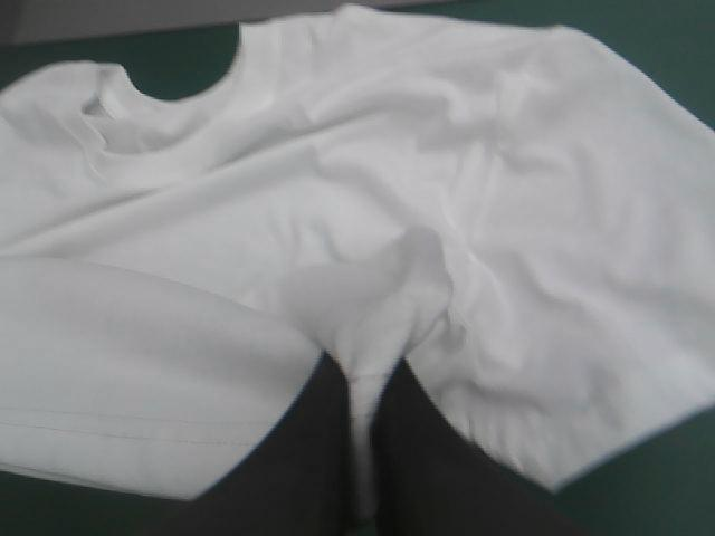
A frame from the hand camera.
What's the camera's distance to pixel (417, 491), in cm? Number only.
6.8
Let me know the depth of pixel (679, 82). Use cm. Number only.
28.5
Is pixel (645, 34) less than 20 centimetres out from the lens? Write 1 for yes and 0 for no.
0
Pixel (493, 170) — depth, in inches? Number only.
10.3
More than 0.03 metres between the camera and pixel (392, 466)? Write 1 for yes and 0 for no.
1
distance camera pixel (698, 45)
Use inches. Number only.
11.2
